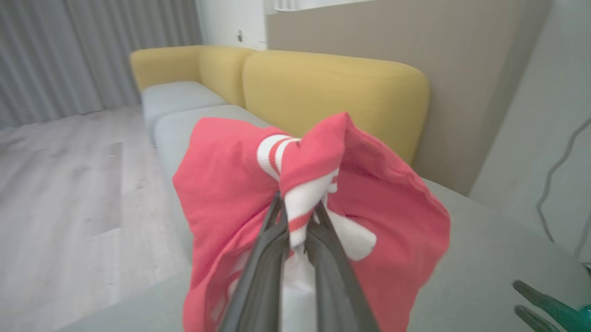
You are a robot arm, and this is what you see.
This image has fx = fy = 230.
camera range to point <501, 64>: 63 centimeters
camera depth of point <225, 108>: 146 centimeters
range to point <205, 31>: 295 centimeters
point <140, 103> depth: 307 centimeters
direct distance point <225, 108>–point <205, 31>: 223 centimeters
point <63, 64>/point <462, 247> farther from lens: Point <63, 64>
camera depth of point <129, 117>: 252 centimeters
